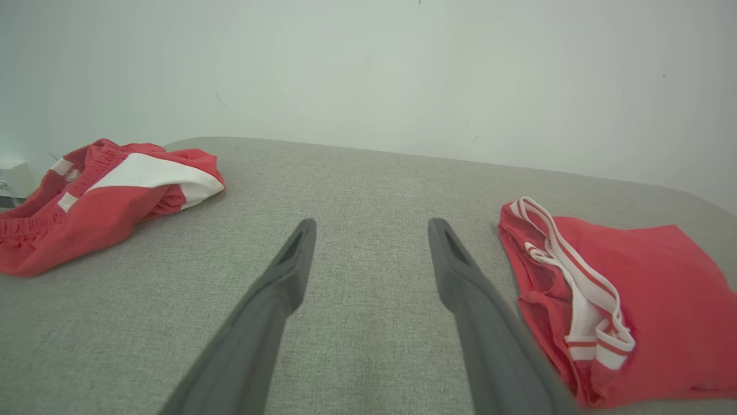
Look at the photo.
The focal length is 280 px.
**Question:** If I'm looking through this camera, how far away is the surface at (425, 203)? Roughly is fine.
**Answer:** approximately 32 centimetres

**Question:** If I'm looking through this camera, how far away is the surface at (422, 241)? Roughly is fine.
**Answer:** approximately 27 centimetres

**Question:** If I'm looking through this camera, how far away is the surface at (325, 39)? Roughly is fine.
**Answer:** approximately 54 centimetres

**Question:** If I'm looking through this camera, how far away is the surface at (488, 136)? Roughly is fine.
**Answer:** approximately 64 centimetres

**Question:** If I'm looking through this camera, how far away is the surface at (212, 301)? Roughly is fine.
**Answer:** approximately 20 centimetres

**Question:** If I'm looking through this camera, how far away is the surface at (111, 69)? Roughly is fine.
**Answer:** approximately 57 centimetres

